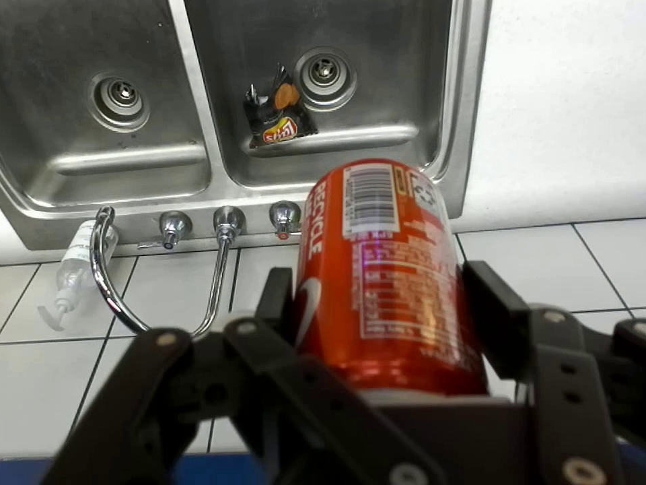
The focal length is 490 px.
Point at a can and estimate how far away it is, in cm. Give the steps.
Pixel: (382, 269)
Edge pixels: (300, 306), (458, 268)
Apparent size = √((458 − 300)² + (306 − 268)²) = 163 px
Real size ≈ 4.9 cm
Distance from the camera = focal length × real size ÷ apparent size = 490 × 4.9 ÷ 163 = 14.7 cm
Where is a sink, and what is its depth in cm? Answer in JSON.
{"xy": [197, 88], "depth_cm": 74.7}
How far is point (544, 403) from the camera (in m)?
0.084
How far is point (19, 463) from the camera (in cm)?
29.1
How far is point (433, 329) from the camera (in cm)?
12.6
